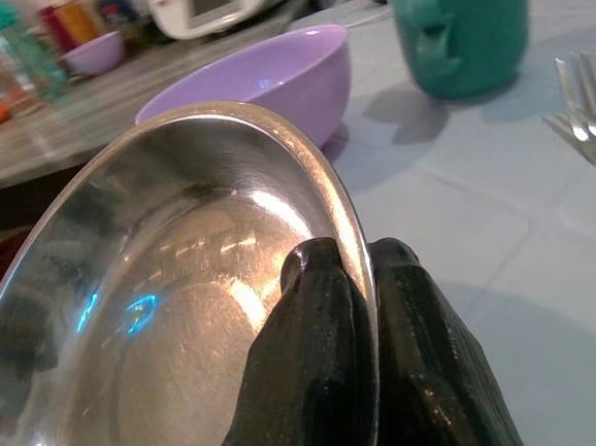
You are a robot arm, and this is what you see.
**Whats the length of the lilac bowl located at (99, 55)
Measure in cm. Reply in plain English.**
Measured along its longest side, the lilac bowl located at (99, 55) is about 13.5cm.

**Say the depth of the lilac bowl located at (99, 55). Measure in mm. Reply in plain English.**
The z-distance from the camera to the lilac bowl located at (99, 55) is 969mm.

